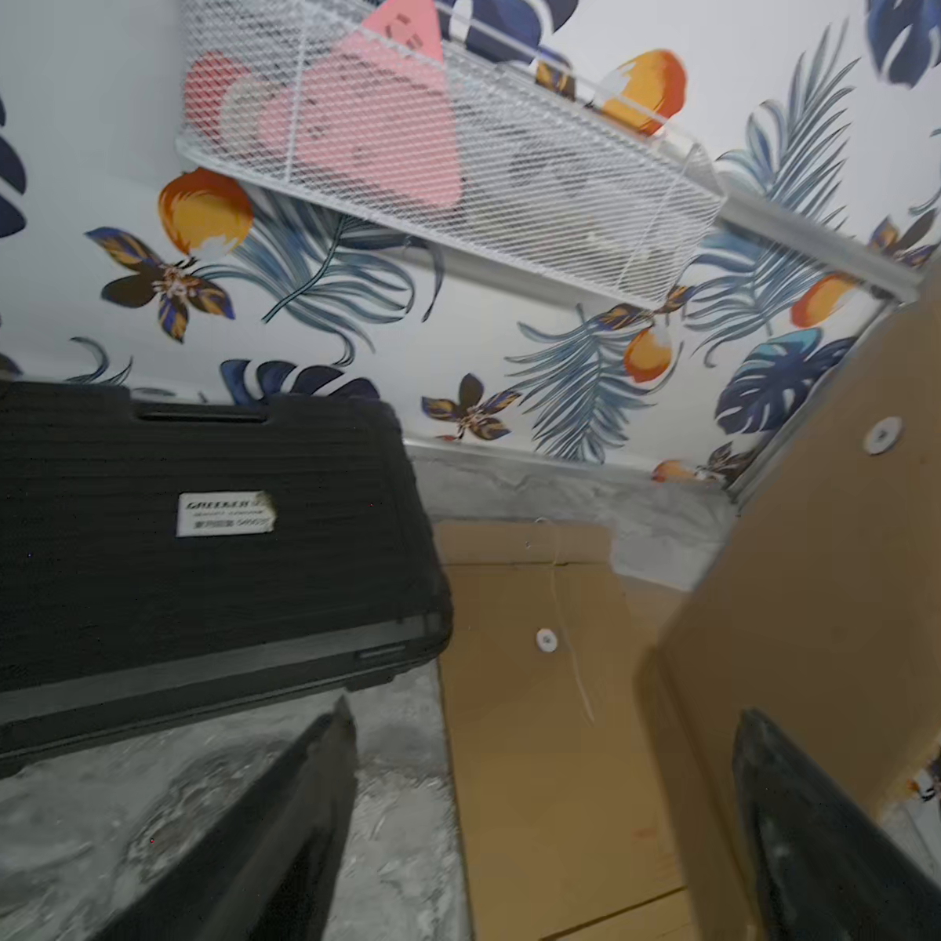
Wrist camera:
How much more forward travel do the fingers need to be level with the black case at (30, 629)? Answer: Close to 17 centimetres.
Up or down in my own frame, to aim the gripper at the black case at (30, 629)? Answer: Go down.
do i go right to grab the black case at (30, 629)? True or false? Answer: False
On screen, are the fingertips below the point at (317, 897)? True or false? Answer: False.
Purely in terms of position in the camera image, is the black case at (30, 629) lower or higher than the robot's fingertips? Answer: The black case at (30, 629) is higher in the camera image.
